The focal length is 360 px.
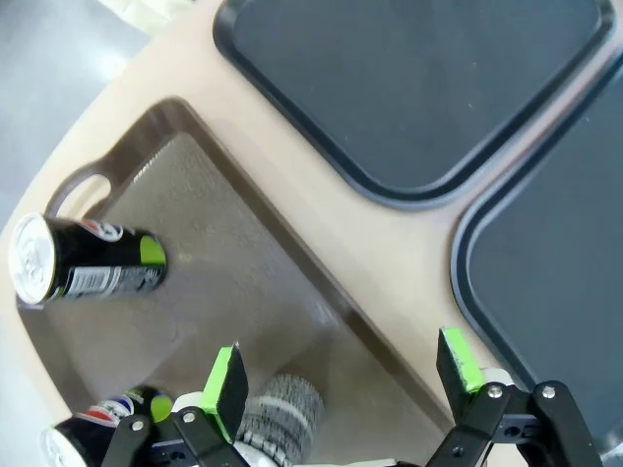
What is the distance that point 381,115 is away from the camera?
0.803 ft

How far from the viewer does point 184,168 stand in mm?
270

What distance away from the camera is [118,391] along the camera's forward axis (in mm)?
273

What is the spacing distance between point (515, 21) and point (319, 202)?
23.1cm

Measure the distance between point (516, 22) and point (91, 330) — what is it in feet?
1.537

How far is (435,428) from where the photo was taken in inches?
8.81

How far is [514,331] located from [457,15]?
25.1cm

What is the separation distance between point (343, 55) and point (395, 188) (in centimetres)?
11.2

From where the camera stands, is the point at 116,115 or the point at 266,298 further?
the point at 116,115

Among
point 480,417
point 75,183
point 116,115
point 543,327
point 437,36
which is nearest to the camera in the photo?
point 480,417

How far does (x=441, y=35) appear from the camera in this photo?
9.44 inches

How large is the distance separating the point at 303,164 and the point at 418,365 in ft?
0.543

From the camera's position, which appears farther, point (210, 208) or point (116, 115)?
point (116, 115)

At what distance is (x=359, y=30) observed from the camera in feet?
0.827

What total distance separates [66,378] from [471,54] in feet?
1.537

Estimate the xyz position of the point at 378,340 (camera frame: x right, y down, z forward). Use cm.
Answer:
(4.6, 7.4, 23.5)

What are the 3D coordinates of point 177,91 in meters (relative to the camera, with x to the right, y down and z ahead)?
(-0.117, -0.124, 0.281)

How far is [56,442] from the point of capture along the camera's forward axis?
150mm

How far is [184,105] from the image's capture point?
0.253 m

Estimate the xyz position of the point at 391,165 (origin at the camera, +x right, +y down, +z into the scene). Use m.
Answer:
(0.055, -0.047, 0.241)

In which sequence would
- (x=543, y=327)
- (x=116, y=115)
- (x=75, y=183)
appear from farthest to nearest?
(x=116, y=115) > (x=75, y=183) > (x=543, y=327)

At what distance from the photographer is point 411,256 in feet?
0.777

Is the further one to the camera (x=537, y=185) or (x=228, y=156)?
(x=228, y=156)
